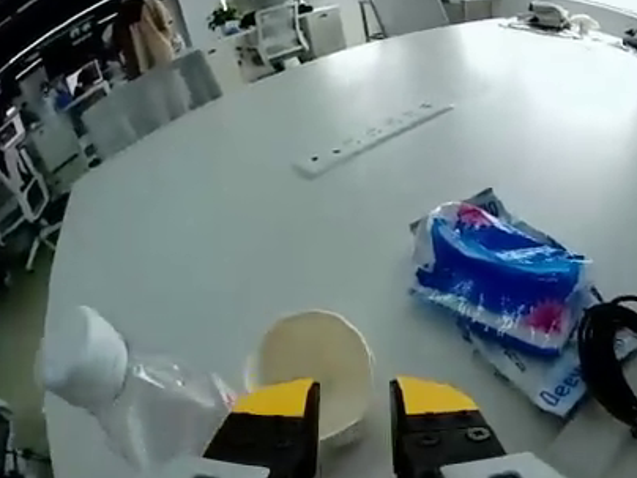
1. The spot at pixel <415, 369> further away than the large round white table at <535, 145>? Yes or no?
no
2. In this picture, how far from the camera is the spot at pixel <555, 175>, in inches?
around 12.9 in
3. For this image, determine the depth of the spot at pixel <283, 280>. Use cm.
around 31.5 cm
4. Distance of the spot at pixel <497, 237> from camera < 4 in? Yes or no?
no
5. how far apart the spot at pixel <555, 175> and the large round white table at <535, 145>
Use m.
around 0.077 m
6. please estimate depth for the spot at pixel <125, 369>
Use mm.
around 87 mm
